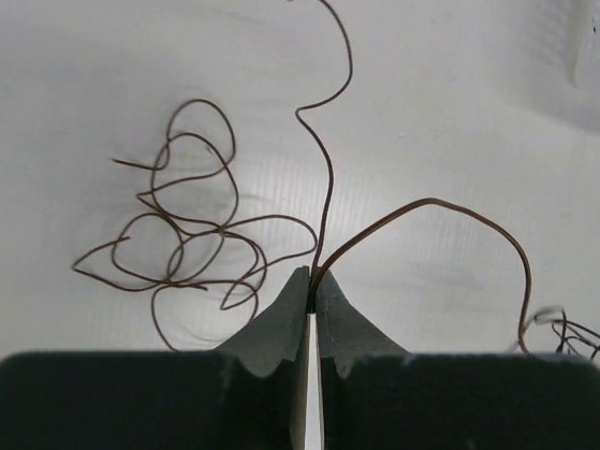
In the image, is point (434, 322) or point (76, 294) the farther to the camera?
point (434, 322)

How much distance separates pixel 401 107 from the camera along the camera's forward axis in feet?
0.989

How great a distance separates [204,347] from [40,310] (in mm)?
104

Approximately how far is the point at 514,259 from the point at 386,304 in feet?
0.396

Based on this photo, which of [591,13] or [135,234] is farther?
[591,13]

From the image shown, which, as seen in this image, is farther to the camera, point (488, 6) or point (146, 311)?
point (488, 6)

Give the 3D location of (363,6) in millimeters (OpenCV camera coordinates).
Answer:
(42, -148, 284)

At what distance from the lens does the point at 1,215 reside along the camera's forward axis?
24.9cm

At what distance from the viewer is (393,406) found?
0.099 feet

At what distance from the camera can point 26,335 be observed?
262mm

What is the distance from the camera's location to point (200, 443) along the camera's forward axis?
29 mm

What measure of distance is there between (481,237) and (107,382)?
1.121 ft

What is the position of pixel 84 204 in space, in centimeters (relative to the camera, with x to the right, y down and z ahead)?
(-13.4, -1.2, 25.9)

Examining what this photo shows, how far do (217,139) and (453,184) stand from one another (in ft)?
0.590

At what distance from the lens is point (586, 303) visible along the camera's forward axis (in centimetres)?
37.4

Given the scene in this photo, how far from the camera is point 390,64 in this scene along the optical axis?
0.967 feet

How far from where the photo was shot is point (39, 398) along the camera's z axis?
0.031 m

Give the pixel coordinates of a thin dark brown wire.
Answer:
[332, 178]
